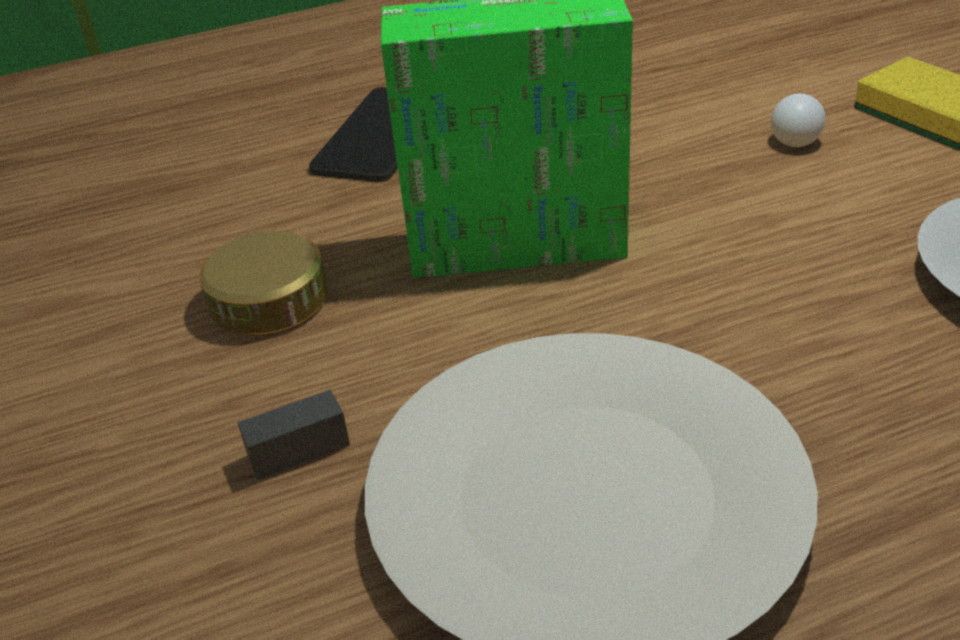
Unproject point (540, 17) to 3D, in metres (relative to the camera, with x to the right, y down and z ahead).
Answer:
(0.038, -0.191, 0.651)

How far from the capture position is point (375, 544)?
1.753 feet

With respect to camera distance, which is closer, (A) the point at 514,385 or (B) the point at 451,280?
(A) the point at 514,385

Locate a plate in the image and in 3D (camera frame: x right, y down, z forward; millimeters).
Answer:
(590, 494), at (61, 96, 570)

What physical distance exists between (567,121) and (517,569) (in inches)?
11.78

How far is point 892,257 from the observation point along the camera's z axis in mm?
728

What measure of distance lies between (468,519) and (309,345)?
0.642 feet

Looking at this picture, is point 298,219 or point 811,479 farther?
point 298,219

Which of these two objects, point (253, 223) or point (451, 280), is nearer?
point (451, 280)

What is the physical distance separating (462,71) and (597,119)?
3.77 inches

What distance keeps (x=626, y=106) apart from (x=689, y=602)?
32.6 cm

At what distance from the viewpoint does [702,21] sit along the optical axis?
3.508 ft

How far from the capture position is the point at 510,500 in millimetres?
571

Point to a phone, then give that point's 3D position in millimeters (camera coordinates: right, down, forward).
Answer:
(361, 144), at (-103, -152, 896)

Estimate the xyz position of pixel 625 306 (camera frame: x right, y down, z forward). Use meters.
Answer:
(0.099, -0.009, 0.706)

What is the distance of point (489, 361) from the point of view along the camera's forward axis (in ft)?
2.113

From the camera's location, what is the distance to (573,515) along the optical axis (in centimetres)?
56.0

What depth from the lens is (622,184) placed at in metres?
0.711

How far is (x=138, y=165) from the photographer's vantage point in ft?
2.992
